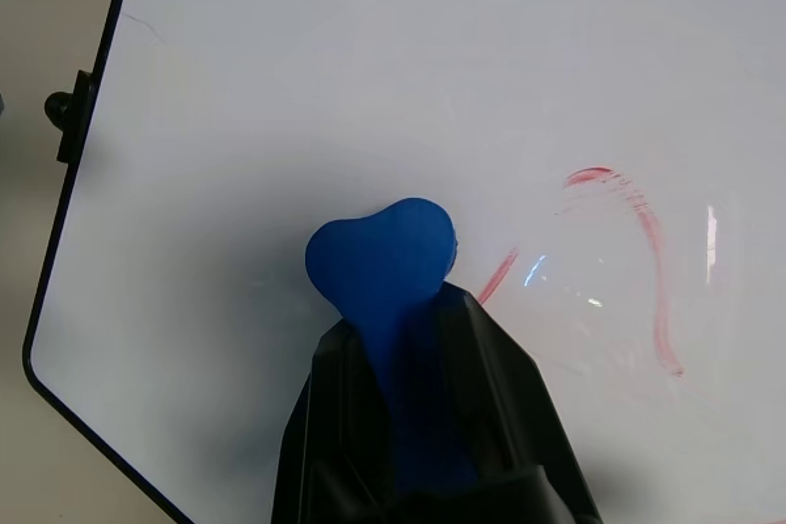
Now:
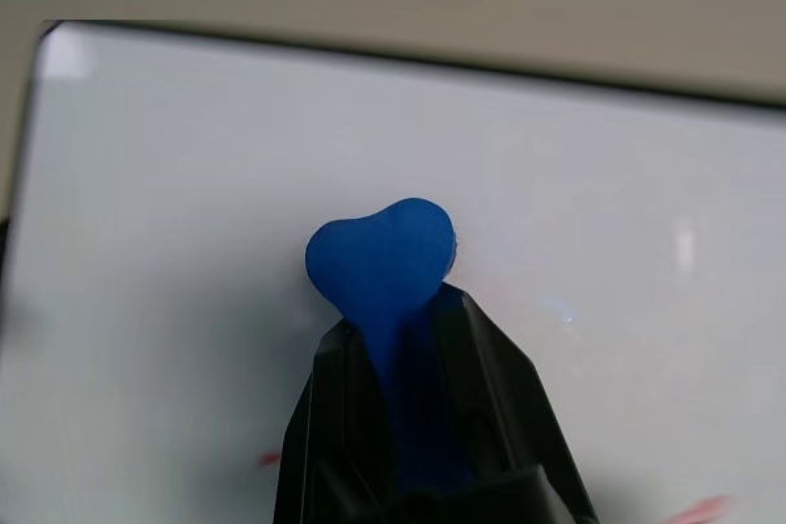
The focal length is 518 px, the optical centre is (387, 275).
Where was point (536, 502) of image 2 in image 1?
on the gripper
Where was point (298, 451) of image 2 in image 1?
on the gripper
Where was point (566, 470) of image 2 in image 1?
on the gripper
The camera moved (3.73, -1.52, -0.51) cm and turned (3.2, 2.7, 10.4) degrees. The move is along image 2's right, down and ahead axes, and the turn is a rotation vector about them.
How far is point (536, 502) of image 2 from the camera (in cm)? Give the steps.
Match in image 1: it moves with the camera, so can't triangulate
Depth ≈ 6.2 cm
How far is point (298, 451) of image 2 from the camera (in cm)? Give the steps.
Match in image 1: it moves with the camera, so can't triangulate
Depth ≈ 9.9 cm
